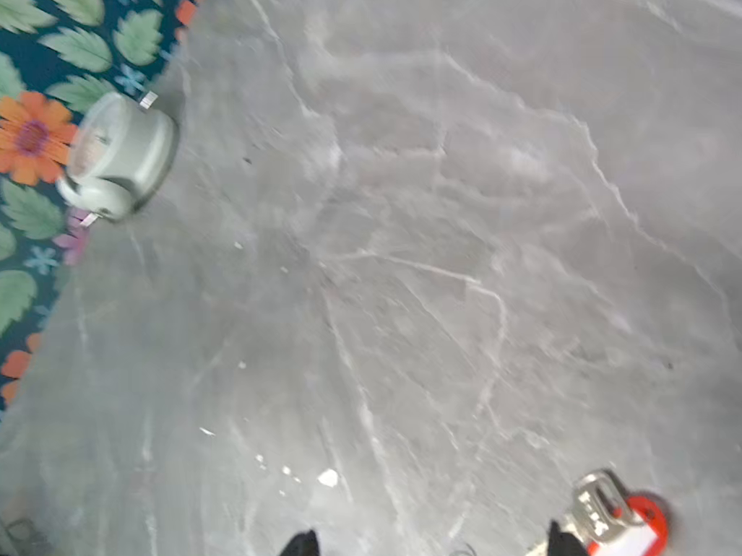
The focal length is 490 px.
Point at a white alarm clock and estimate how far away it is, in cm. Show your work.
Location: (118, 151)
Edge pixels: (96, 214), (141, 99)
Span in pixels = sqrt((141 - 96)**2 + (214 - 99)**2) = 123 px
Actual span ~ 12.5 cm
Depth = focal length * actual span / span in pixels = 490 * 12.5 / 123 = 49.8 cm
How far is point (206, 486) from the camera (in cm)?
34.1
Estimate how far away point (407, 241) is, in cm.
31.9
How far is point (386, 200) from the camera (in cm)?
34.1
